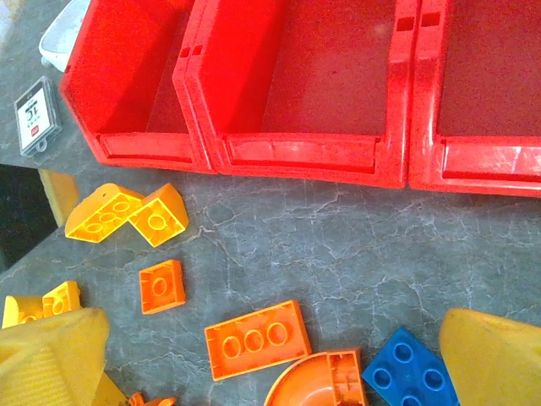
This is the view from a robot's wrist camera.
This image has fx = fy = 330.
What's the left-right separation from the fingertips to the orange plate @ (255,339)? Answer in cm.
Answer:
left by 1.2
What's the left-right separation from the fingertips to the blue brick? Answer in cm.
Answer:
right by 6.4
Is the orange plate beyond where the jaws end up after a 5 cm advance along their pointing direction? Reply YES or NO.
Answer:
YES.
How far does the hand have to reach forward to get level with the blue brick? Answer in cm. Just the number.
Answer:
3.5
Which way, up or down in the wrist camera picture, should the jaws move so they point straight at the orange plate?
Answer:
down
